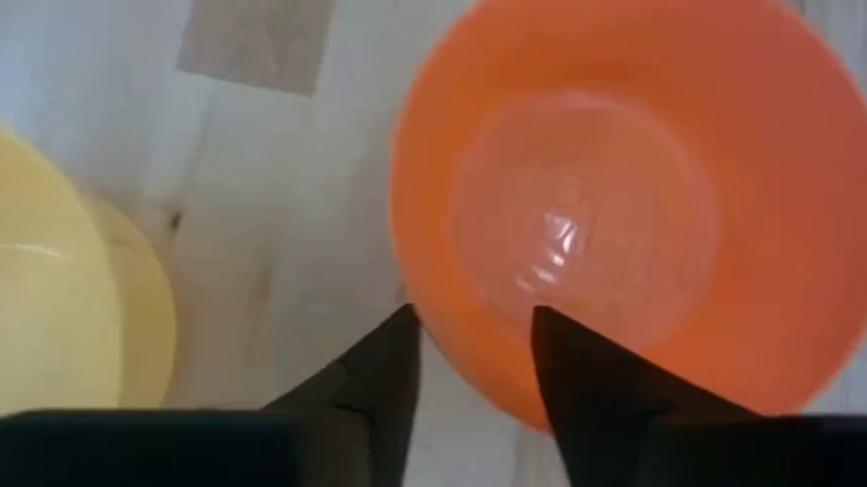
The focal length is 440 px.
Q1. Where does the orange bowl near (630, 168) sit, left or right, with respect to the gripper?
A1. Right for the orange bowl near (630, 168).

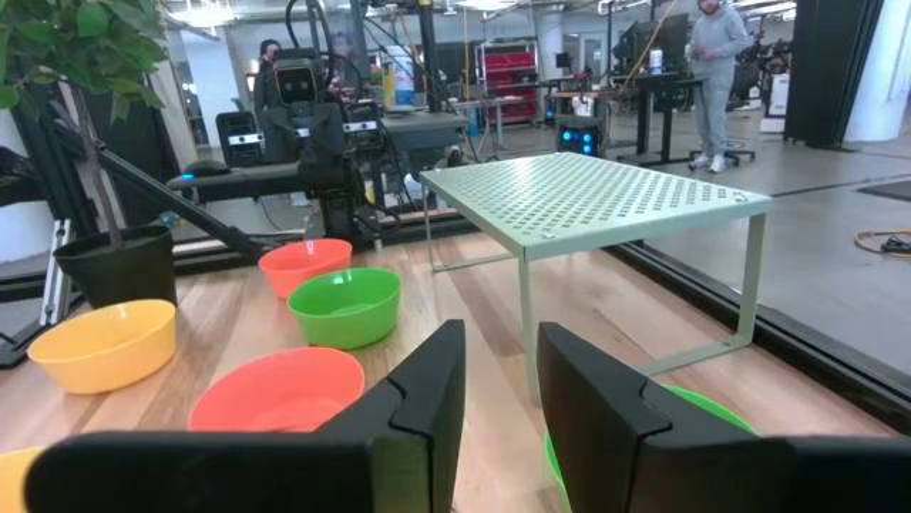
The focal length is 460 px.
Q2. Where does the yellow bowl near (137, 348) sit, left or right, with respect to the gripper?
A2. Left for the yellow bowl near (137, 348).

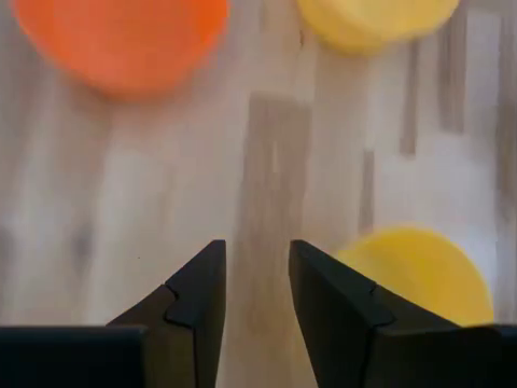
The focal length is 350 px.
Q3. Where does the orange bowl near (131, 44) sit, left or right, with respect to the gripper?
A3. Left for the orange bowl near (131, 44).

